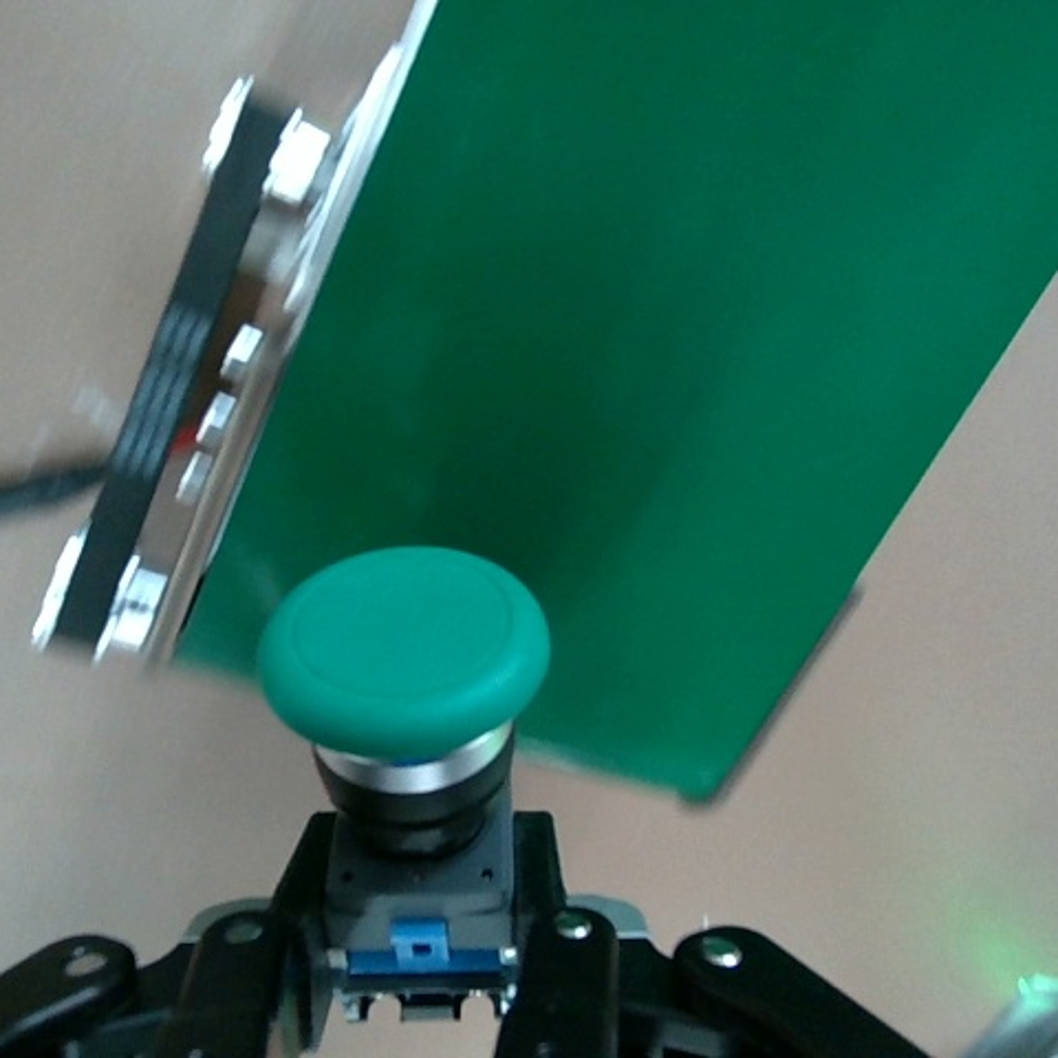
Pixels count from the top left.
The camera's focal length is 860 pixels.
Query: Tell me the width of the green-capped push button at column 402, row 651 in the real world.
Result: 39 mm.
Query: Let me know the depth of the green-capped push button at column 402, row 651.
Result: 114 mm.
